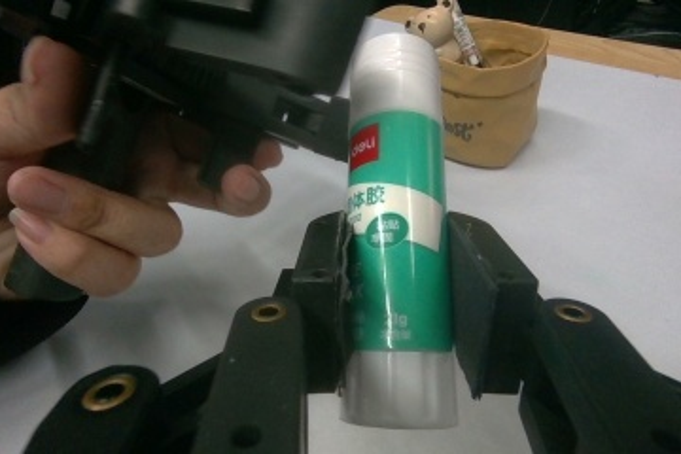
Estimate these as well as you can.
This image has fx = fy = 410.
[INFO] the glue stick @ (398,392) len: 84 millimetres
